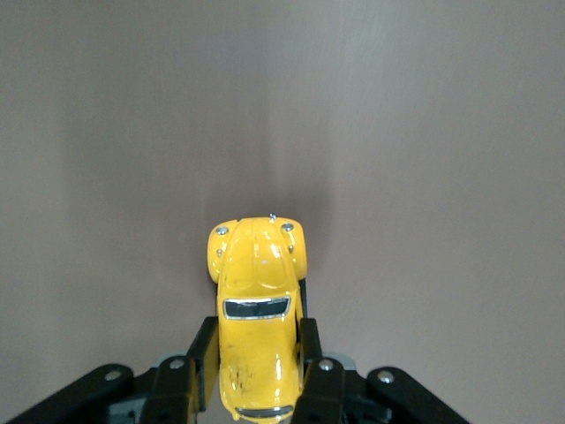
So how far away from us is the point at (27, 98) in this picture? Give it in cm. Leave out the unit.
18.2
The point at (27, 98) from the point at (111, 105), distance? Give it in cm. Leave out the unit.
4.5
Along the viewing direction, how far away is the point at (344, 172)? Give it in cm. Leave out the unit.
18.5
Report the depth value at the point at (350, 173). Give it in cm. Leave out the unit.
18.5
distance camera the point at (156, 238)
Give it in cm. Leave out the unit.
18.7
